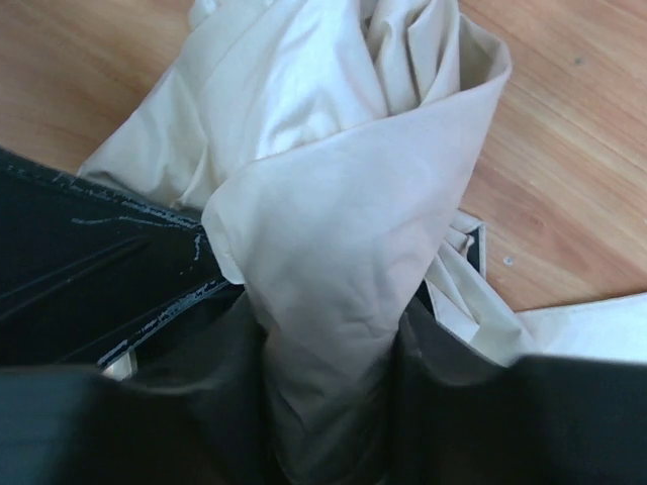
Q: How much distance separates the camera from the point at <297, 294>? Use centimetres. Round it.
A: 10 centimetres
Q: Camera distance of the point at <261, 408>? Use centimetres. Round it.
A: 11 centimetres
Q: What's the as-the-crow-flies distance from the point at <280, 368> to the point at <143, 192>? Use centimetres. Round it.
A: 7 centimetres
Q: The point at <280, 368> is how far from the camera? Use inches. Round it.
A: 4 inches
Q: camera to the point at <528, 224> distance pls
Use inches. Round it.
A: 6 inches
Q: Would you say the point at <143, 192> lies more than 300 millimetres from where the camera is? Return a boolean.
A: false
